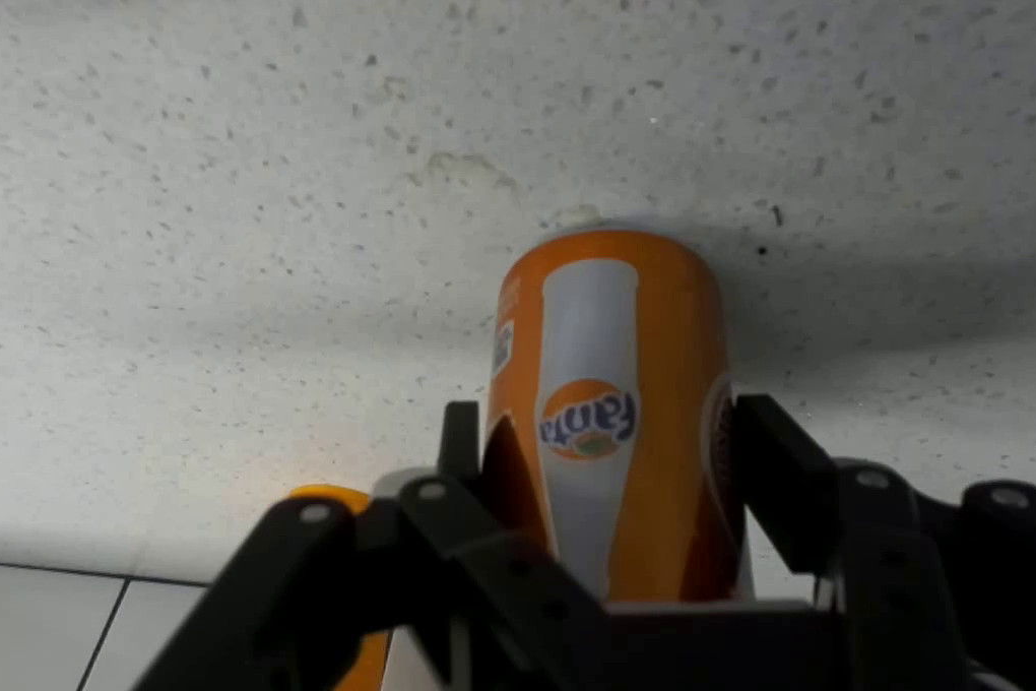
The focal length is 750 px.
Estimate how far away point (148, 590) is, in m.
0.49
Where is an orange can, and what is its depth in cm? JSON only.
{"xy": [607, 481], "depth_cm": 12.6}
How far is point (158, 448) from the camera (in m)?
0.32
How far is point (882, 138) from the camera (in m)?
0.14
